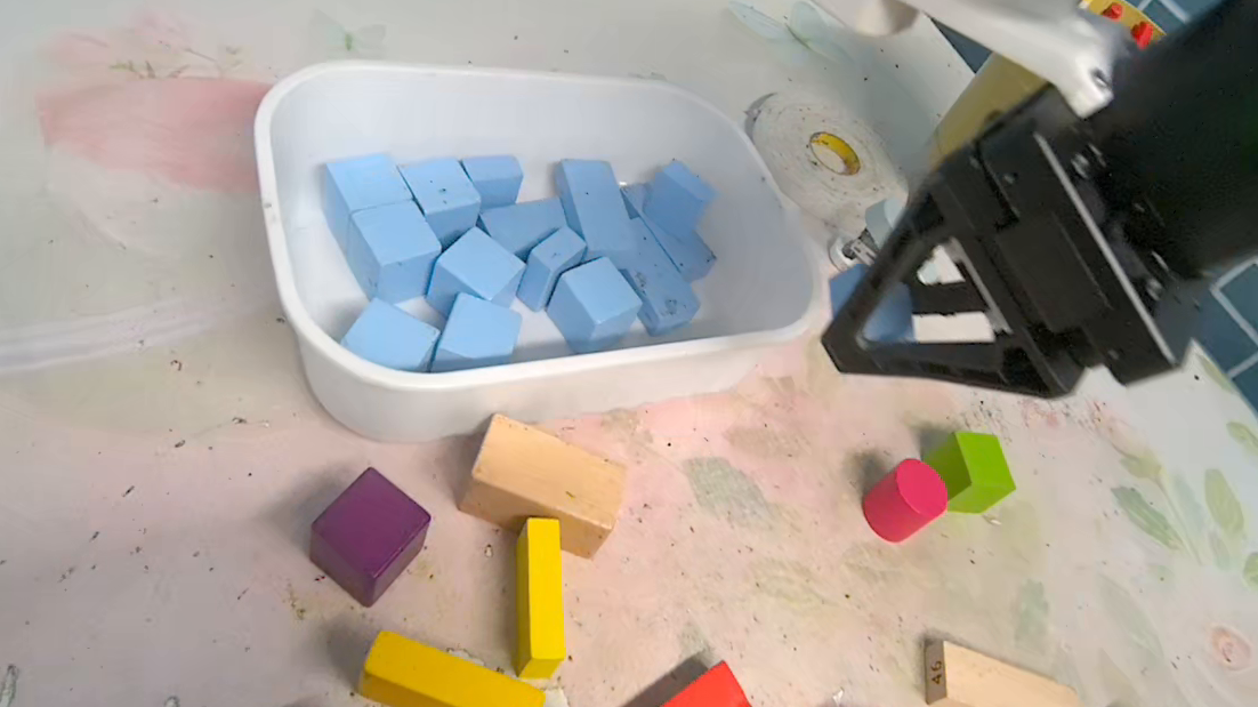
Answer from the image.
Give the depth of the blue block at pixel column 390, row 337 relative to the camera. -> ~313 millimetres
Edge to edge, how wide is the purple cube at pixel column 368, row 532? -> ~33 millimetres
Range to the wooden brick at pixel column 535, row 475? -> ~304 millimetres
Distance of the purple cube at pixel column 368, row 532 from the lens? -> ~268 millimetres
